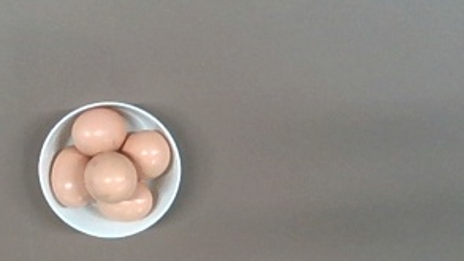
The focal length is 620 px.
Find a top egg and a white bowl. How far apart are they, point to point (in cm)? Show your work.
Top egg: at (100, 127), depth ≈ 50.2 cm
White bowl: at (86, 220), depth ≈ 53.6 cm
Gap across the image ≈ 8.0 cm
Depth gap = 53.6 - 50.2 = 3.4 cm
Distance = √(gap across the image² + depth gap²) = √(8.0² + 3.4²) = 8.7 cm
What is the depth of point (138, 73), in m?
0.54
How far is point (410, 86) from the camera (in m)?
0.55
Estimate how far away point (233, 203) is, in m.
0.58
